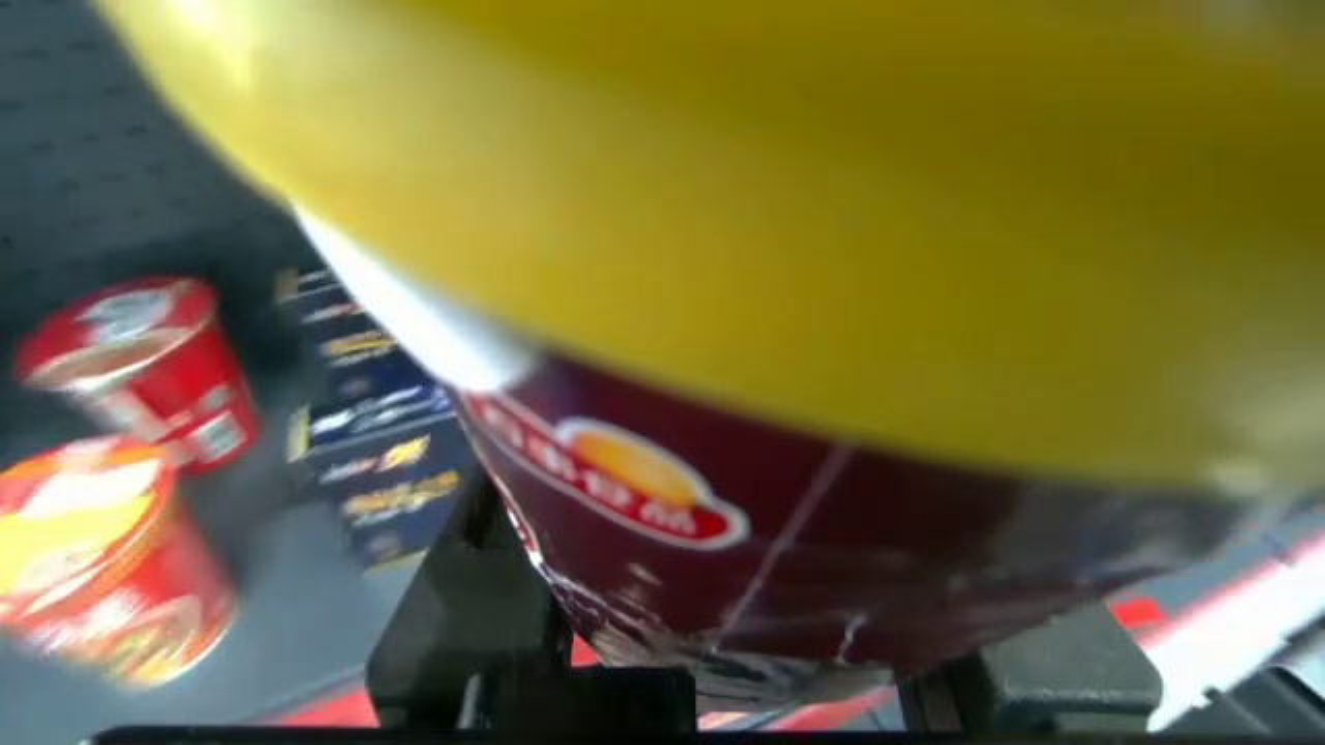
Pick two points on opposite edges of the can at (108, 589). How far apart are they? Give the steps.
Physical span: about 12.4 cm
Edges: (43, 456), (154, 683)
Span in the image = sqrt((154 - 43)^2 + (683 - 456)^2) = 253 px
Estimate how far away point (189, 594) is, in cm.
33.1
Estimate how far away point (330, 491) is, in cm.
33.7
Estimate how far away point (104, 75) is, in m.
0.382
